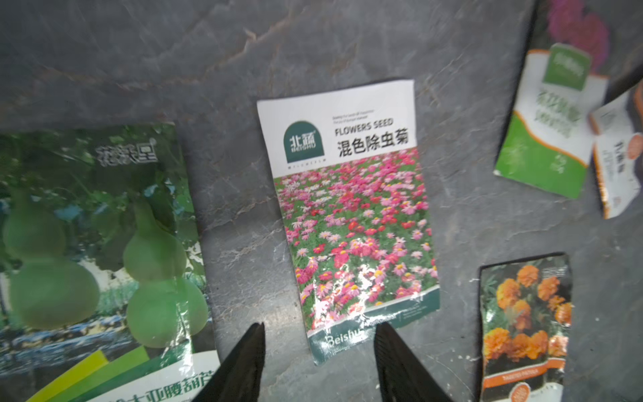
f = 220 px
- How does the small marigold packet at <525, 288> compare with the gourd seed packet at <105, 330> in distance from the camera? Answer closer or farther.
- farther
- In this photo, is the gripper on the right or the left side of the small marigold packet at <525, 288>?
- left
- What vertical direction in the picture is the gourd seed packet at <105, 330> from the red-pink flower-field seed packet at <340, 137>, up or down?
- down
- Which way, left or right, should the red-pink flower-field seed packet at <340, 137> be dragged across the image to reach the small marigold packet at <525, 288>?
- right
